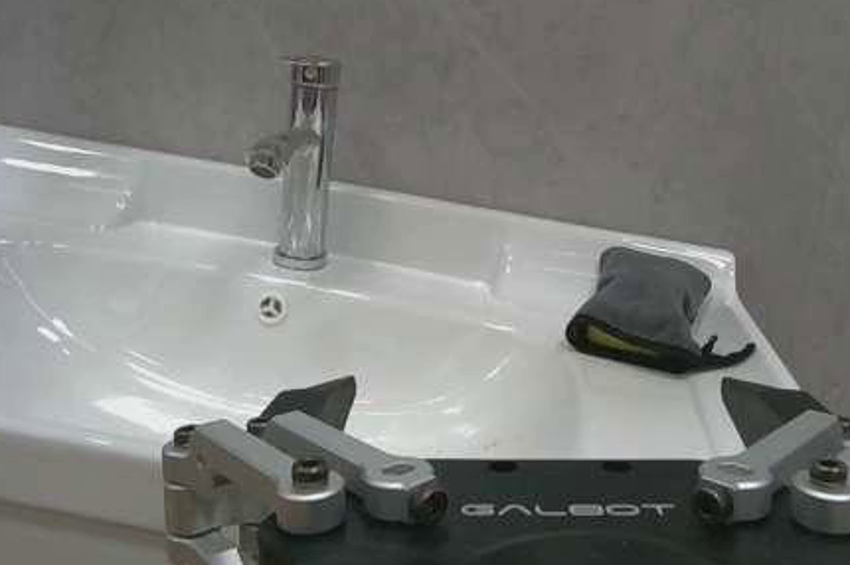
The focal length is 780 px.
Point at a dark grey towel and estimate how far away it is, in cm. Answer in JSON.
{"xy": [637, 319], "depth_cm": 59.7}
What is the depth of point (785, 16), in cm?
71.0
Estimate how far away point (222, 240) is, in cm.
74.9
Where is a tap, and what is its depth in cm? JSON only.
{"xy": [311, 109], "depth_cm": 66.9}
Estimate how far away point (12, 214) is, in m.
0.722
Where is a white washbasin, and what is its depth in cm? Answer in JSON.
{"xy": [74, 287], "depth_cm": 66.1}
